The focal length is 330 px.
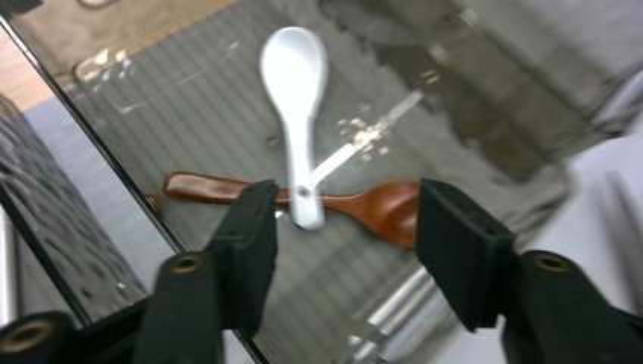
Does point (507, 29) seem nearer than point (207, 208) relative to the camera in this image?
No

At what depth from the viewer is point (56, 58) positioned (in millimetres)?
202

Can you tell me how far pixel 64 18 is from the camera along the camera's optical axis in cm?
19.3

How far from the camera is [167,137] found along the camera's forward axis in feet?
0.69

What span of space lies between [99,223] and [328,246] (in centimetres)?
13.4

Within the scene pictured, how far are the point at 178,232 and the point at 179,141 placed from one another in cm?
5.9

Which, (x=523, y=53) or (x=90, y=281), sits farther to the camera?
(x=523, y=53)

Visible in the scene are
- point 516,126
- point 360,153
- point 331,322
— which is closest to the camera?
point 331,322

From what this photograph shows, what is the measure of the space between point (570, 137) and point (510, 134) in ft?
0.17

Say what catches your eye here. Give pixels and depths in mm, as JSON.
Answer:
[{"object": "brown wooden spoon", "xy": [379, 207], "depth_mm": 196}, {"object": "white ceramic spoon", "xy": [293, 97], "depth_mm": 219}]

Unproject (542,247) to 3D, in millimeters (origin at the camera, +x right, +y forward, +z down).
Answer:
(150, 221, 45)

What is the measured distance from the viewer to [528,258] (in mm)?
68

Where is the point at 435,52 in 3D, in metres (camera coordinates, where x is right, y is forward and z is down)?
(0.092, 0.264, -0.105)

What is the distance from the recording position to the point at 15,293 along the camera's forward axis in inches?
6.79

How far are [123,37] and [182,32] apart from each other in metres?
0.04

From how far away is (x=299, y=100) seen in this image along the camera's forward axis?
0.720 ft

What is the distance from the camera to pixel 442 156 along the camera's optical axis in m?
0.23

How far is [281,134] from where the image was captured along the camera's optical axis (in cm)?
22.2
